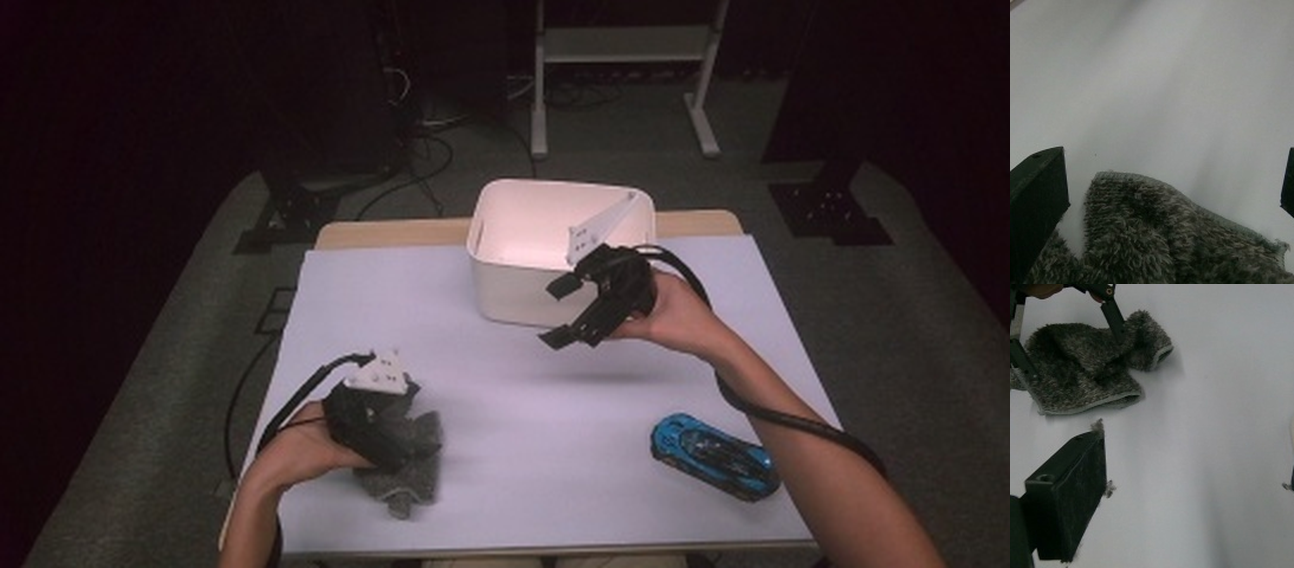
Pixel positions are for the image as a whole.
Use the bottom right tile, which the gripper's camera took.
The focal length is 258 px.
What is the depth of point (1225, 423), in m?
0.29
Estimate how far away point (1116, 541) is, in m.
0.24
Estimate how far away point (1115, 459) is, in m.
0.28
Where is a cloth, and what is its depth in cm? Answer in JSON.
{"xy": [1083, 373], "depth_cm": 29.2}
